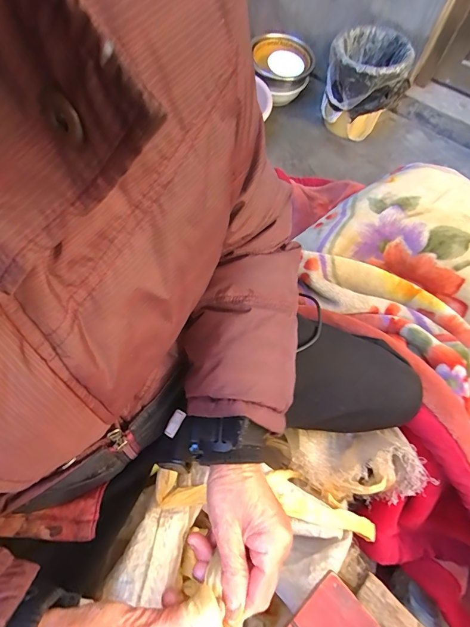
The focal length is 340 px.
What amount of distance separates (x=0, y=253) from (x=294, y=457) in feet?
1.384

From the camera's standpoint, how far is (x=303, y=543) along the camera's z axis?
15.30 inches

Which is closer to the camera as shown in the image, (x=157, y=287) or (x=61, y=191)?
(x=61, y=191)

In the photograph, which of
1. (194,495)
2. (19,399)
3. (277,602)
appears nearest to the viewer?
(19,399)

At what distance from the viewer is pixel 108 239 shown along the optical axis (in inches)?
5.66

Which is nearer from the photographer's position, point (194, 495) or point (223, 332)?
point (223, 332)

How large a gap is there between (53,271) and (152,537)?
12.69 inches

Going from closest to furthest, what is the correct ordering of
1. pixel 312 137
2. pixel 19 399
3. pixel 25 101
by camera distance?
pixel 25 101, pixel 19 399, pixel 312 137

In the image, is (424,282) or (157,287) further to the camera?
(424,282)

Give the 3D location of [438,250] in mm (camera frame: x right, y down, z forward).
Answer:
(395, -122, 659)

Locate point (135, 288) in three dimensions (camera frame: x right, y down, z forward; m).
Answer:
(-0.047, -0.012, 0.159)

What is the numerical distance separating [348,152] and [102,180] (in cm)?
121.3

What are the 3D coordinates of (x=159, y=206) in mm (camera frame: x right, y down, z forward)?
(-34, -47, 151)

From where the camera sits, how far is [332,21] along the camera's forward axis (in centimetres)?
107.8

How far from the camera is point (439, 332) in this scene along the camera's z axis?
601 mm

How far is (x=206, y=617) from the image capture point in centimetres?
22.7

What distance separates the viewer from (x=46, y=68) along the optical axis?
78 millimetres

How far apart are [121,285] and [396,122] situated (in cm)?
134.6

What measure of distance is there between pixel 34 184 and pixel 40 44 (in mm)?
38

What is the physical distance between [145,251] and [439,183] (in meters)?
0.762

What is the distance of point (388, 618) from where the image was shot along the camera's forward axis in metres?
0.274

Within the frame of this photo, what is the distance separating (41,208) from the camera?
10.5cm

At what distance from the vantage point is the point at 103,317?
6.12 inches
